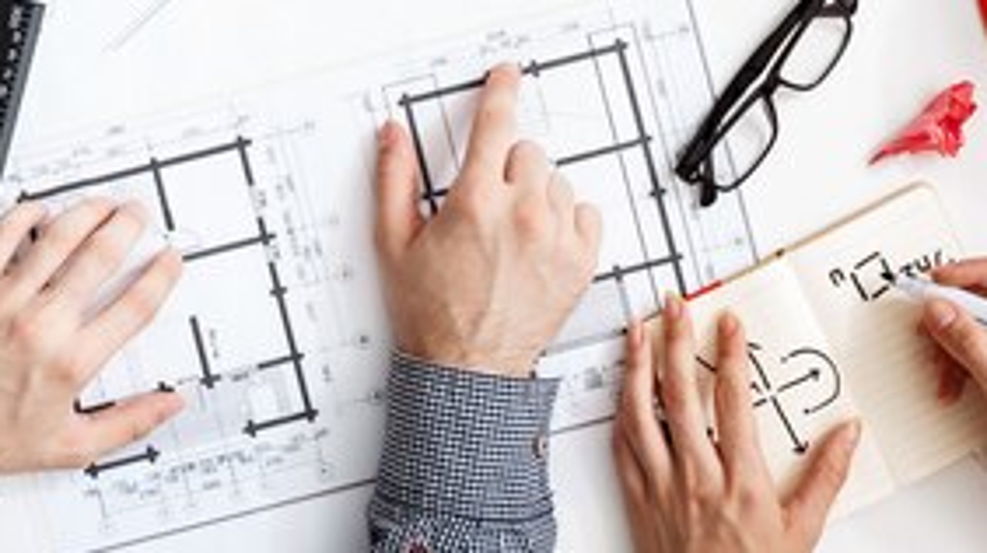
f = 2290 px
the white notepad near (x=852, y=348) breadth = 12.4 cm.
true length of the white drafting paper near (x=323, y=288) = 36.2 cm.
